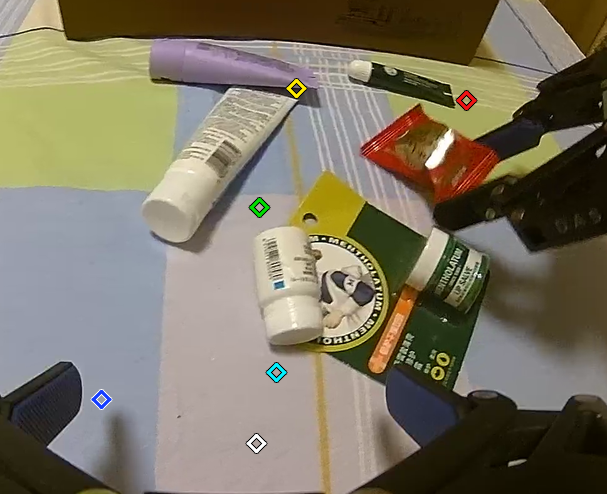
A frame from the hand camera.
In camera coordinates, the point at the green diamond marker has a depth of 24.6 cm.
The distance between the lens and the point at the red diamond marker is 33.8 cm.
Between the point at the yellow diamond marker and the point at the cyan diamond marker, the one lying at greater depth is the point at the yellow diamond marker.
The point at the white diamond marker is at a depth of 18.1 cm.
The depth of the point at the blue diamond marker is 17.7 cm.
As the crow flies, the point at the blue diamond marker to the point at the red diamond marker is 32.2 cm.
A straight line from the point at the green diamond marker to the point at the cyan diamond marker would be 9.0 cm long.
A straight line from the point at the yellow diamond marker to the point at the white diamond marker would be 22.7 cm long.
